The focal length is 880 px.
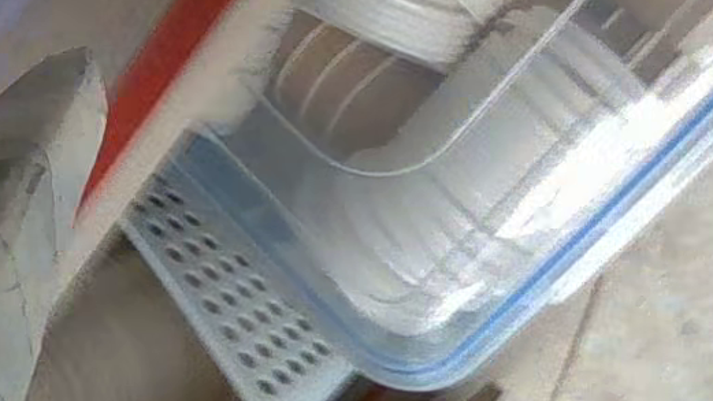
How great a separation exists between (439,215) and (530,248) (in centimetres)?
4.2

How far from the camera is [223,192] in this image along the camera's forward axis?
0.405 metres

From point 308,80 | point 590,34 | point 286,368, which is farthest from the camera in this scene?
point 286,368

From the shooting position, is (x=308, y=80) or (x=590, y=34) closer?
(x=590, y=34)

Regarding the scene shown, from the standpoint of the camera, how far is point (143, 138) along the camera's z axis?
158 millimetres

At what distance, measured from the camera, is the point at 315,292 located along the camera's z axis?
1.280ft

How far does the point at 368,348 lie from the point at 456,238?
0.063m

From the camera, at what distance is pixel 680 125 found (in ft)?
1.013

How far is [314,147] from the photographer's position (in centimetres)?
39.8

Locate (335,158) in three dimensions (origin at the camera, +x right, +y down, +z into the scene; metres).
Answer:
(-0.009, -0.019, 0.392)

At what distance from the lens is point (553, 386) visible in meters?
0.682

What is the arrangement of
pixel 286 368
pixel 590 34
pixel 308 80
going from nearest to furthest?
pixel 590 34 < pixel 308 80 < pixel 286 368

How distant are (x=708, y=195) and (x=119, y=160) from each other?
1.783 feet

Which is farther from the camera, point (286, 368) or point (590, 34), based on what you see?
point (286, 368)

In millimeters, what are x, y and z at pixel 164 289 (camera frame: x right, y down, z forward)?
(-100, 46, 466)

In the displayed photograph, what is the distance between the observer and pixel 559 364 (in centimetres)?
67.8

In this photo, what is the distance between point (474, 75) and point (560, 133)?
0.046 meters

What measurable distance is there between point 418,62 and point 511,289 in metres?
0.103

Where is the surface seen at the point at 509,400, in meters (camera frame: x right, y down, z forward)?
(0.119, 0.155, 0.701)

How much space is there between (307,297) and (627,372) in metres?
0.356

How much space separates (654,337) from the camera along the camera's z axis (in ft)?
2.111

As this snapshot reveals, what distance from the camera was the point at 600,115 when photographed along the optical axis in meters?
0.330
